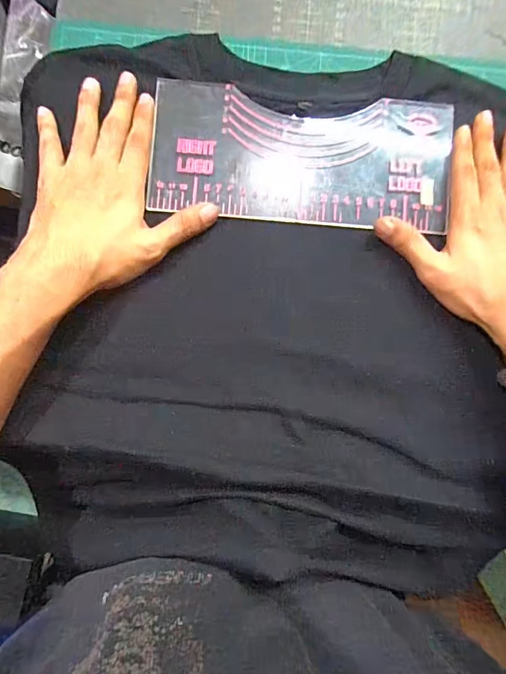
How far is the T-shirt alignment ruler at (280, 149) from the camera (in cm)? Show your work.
Endpoints: (152, 145), (448, 169)
Physical size ≈ 25.5 cm
Apparent size = √((448 − 152)² + (169 − 145)²) = 297 px
Focal length ≈ 380 px
Distance = focal length × physical size / apparent size = 380 × 25.5 / 297 = 32.6 cm
